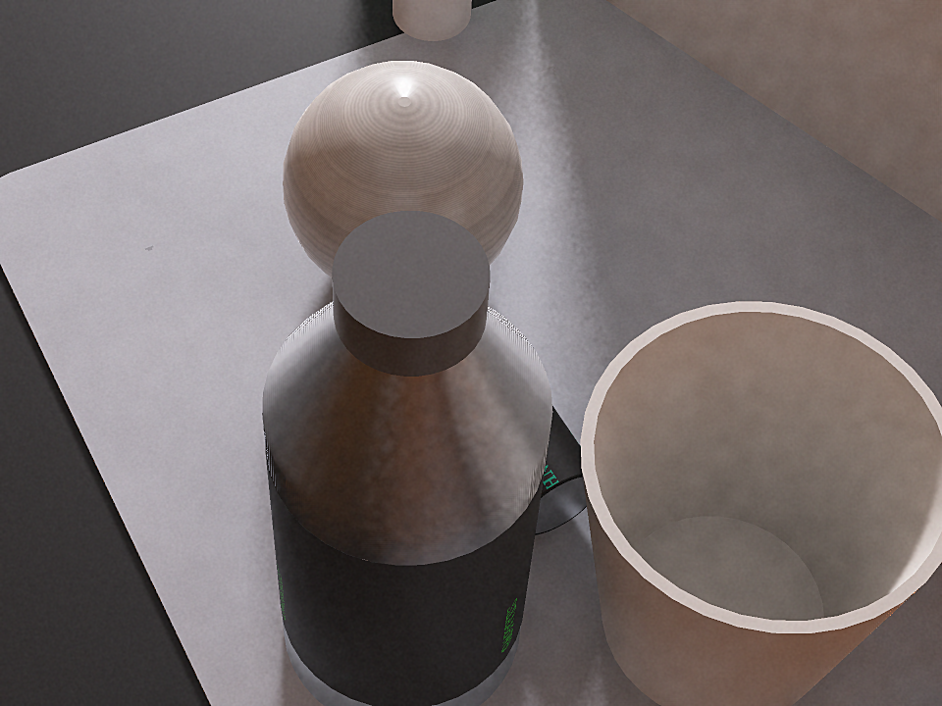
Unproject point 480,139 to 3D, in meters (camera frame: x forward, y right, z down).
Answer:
(0.491, 0.002, -0.056)

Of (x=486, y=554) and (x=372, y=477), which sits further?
(x=486, y=554)

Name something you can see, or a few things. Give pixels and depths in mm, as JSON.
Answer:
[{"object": "bottle", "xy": [405, 473], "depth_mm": 367}, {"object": "ball", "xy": [400, 157], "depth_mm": 481}]

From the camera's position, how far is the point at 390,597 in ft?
1.305

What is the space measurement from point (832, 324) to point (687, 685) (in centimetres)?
9.3

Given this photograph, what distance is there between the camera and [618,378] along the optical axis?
42.7 cm

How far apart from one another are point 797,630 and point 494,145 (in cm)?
16.6

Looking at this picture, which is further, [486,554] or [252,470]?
[252,470]

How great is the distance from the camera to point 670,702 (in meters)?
0.461

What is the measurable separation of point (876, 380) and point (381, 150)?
0.461 ft

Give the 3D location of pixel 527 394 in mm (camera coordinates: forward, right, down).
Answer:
(380, 12, 9)

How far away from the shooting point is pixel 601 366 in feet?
1.718

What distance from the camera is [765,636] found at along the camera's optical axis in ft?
1.293

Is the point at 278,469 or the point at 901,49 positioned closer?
the point at 278,469

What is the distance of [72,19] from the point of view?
591 mm

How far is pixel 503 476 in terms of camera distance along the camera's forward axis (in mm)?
376

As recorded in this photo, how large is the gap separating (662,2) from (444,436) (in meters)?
0.262

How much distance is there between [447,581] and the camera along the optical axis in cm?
39.5
